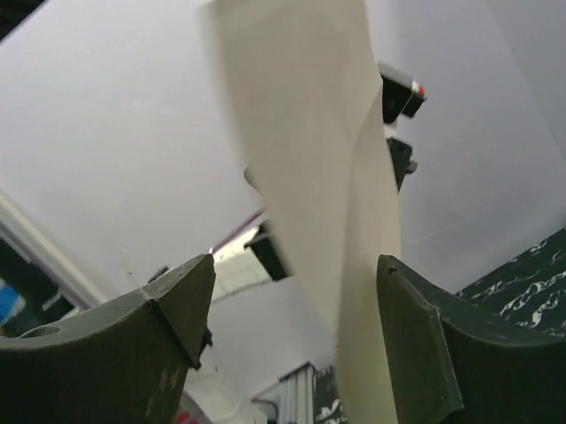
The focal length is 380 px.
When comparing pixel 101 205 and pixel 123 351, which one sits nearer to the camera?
pixel 123 351

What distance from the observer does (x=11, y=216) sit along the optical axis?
0.845 m

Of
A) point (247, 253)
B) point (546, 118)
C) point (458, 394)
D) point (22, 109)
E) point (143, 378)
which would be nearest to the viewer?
point (458, 394)

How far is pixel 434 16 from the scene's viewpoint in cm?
69.9

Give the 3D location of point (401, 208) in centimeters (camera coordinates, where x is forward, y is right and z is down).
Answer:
(81.6, 25.7, -0.7)

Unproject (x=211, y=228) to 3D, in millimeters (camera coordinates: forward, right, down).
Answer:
(857, -154, 36)

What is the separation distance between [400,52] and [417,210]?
325mm

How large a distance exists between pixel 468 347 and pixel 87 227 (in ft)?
3.069

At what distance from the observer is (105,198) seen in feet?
2.796

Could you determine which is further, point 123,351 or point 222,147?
point 222,147

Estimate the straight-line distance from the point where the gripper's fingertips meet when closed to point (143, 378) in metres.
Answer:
0.073

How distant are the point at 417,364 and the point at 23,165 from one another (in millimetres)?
956

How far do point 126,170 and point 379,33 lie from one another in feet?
1.903

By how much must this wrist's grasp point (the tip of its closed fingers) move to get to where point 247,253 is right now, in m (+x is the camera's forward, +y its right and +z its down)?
(0.287, -0.043, 0.028)

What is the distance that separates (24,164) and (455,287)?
38.15 inches

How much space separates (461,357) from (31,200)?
984 millimetres

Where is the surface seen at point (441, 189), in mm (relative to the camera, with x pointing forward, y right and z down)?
(797, 341, -49)

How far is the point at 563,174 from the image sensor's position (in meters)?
0.775

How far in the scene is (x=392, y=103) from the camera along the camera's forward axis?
329mm

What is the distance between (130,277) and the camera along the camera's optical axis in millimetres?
905

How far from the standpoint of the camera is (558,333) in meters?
0.577

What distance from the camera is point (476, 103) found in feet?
2.433

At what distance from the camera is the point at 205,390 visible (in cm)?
56.6

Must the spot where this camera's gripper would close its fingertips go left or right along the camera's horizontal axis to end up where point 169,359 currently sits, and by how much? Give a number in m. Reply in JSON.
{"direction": "left", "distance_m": 0.034}

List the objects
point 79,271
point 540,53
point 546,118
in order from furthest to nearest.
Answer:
point 79,271
point 546,118
point 540,53

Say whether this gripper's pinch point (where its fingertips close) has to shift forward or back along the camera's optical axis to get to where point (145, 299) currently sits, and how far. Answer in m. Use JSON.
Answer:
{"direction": "back", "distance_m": 0.051}

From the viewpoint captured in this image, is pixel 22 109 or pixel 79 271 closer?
pixel 22 109
